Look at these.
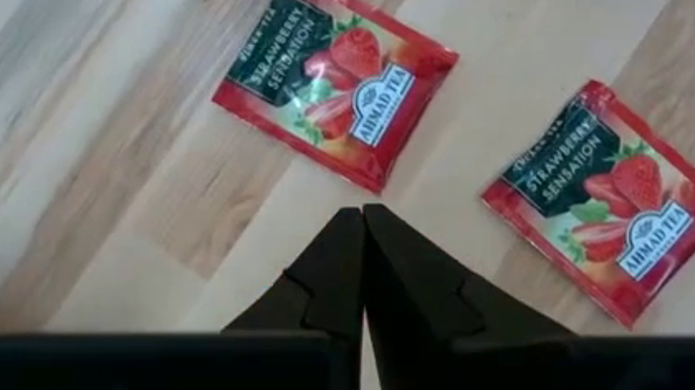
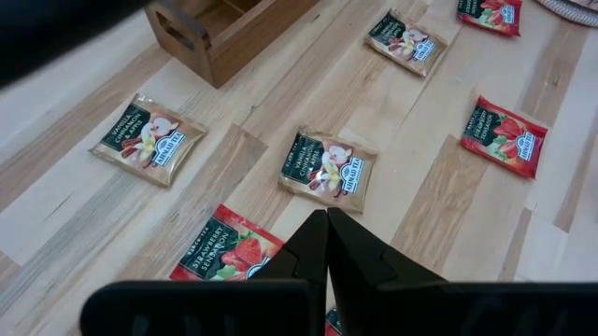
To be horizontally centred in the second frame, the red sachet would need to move left.
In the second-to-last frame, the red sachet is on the right.
